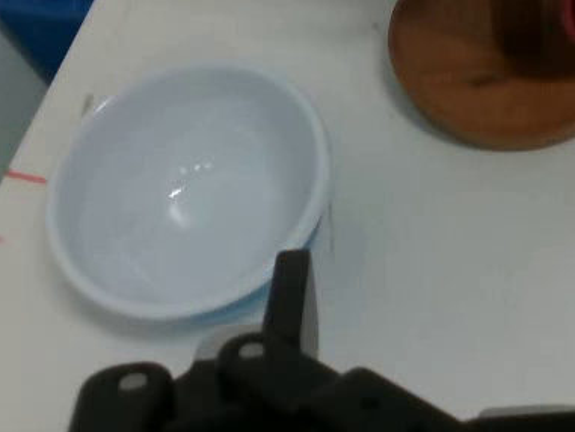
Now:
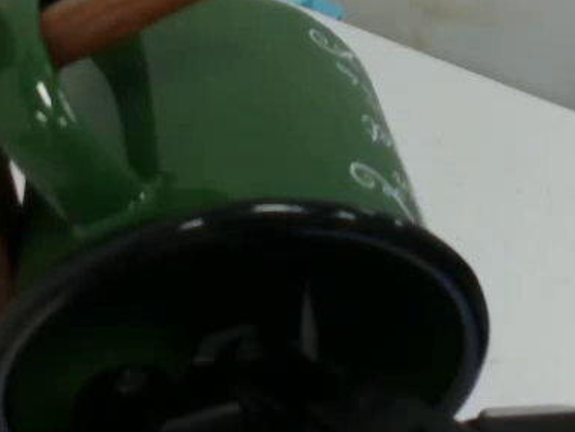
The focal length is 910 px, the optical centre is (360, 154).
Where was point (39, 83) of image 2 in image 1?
out of view
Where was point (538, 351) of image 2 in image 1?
out of view
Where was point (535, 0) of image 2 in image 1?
out of view
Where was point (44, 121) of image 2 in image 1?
out of view
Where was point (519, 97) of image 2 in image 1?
out of view
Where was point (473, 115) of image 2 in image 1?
out of view
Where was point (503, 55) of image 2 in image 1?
out of view
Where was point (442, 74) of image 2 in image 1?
out of view
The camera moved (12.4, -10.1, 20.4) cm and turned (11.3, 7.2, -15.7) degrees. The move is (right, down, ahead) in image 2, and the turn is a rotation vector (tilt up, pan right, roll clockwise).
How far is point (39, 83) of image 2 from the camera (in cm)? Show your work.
In image 1: out of view, so can't triangulate
Depth by eye ≈ 13.8 cm
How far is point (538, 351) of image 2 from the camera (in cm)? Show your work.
In image 1: out of view, so can't triangulate
Depth by eye ≈ 42.5 cm
